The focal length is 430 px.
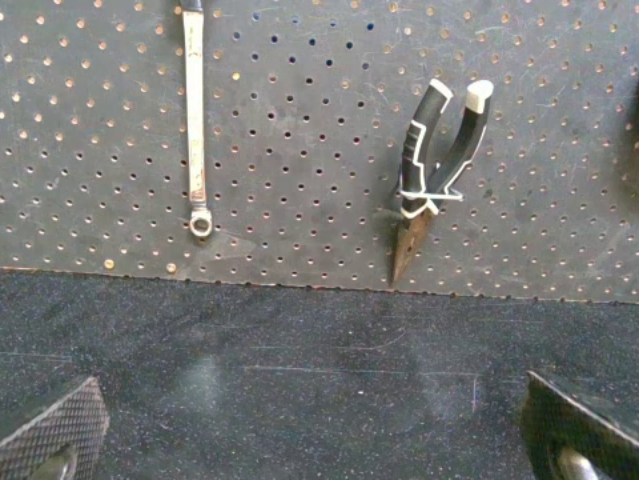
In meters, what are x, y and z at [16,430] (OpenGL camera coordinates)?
(-0.053, -0.033, -0.072)

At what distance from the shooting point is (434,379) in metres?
0.305

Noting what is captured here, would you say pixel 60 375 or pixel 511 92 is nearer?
pixel 60 375

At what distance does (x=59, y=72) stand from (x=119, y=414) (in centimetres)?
23.6

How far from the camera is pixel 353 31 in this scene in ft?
0.972

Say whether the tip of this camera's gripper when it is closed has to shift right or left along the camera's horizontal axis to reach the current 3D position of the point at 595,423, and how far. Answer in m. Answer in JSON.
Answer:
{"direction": "right", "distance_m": 0.049}

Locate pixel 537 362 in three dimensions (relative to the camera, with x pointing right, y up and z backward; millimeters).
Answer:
(163, -92, -329)

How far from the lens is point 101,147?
1.050 feet

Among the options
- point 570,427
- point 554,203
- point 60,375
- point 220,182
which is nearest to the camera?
point 570,427

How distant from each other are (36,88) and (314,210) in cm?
22.3

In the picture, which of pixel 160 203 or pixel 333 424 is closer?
pixel 333 424

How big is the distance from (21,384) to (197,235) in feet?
0.516

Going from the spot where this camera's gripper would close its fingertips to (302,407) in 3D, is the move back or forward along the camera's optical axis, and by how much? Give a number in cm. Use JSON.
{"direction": "forward", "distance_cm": 17.7}

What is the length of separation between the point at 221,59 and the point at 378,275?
214 millimetres

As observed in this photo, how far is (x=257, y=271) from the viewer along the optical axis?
0.373 m

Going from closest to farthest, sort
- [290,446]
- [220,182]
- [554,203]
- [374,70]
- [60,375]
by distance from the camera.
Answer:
[290,446], [60,375], [374,70], [220,182], [554,203]

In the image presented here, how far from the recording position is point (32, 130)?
0.312 metres

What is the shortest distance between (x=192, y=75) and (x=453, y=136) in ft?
0.645

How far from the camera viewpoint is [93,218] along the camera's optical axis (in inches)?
13.56

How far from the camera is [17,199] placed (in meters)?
0.334

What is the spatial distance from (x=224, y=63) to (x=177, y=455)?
253 mm

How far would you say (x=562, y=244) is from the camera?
0.377 meters

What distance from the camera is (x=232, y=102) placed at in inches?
12.23

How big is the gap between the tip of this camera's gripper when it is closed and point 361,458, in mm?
179

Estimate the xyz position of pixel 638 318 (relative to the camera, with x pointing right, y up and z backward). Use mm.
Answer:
(281, -69, -389)

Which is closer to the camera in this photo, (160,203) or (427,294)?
(160,203)

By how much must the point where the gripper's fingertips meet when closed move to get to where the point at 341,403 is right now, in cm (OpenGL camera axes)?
(1.8, -7.0, -18.3)
